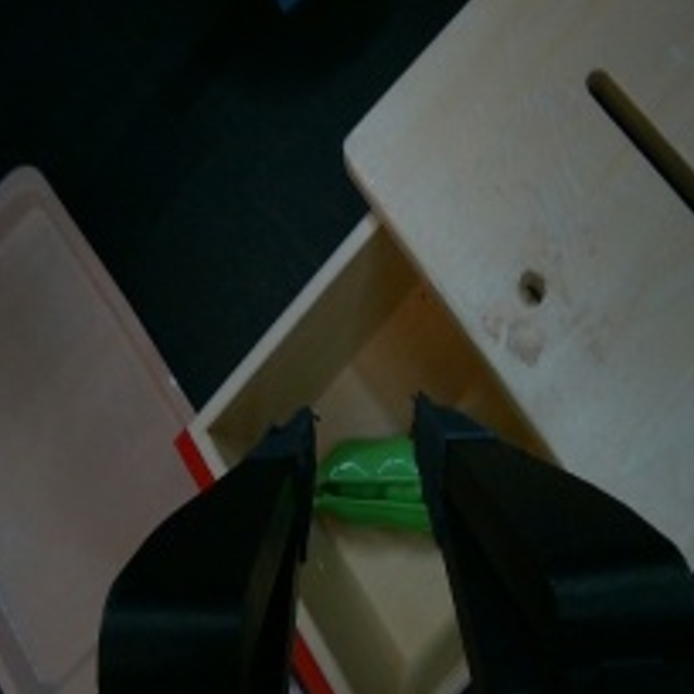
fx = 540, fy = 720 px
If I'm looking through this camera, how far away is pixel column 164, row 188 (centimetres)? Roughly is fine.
Approximately 32 cm.
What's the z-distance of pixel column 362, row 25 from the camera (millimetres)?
Pixel column 362, row 25 sits about 318 mm away.
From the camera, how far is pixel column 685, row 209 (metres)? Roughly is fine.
0.17 m.
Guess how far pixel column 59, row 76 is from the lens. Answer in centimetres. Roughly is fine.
About 35 cm from the camera.
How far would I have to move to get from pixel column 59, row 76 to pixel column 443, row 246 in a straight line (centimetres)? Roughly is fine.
~30 cm
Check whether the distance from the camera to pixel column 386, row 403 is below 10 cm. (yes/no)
No
